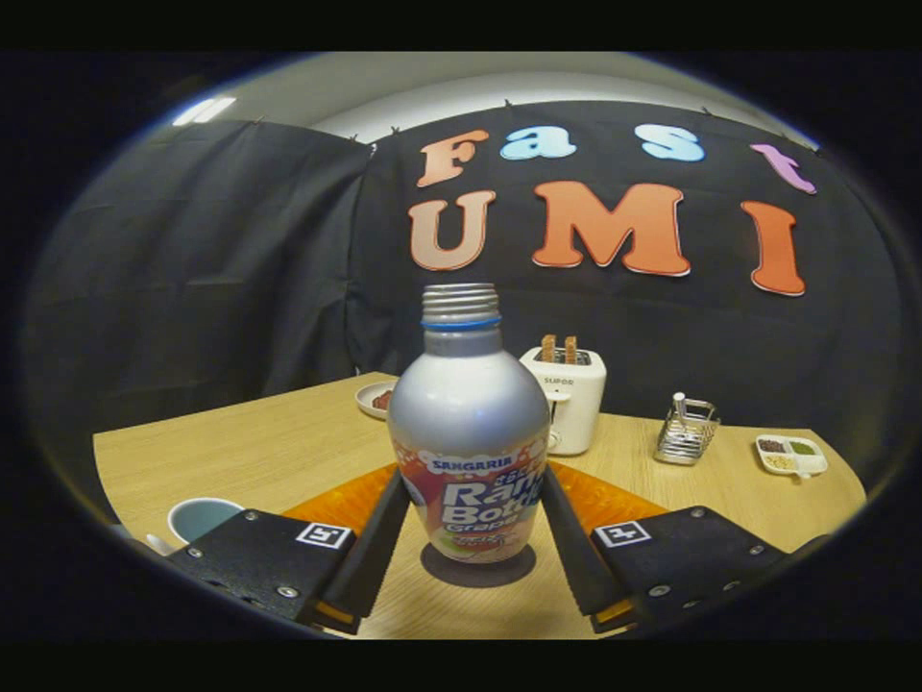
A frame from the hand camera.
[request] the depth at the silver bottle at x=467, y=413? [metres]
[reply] roughly 0.100 m
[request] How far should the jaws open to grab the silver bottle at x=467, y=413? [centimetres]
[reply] roughly 6.1 cm
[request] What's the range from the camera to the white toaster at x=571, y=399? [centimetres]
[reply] roughly 43.6 cm
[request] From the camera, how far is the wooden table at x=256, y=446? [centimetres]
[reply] roughly 41.6 cm
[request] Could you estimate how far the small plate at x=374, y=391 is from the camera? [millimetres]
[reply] roughly 717 mm
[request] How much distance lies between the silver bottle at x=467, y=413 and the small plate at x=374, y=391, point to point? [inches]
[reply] roughly 26.0 in
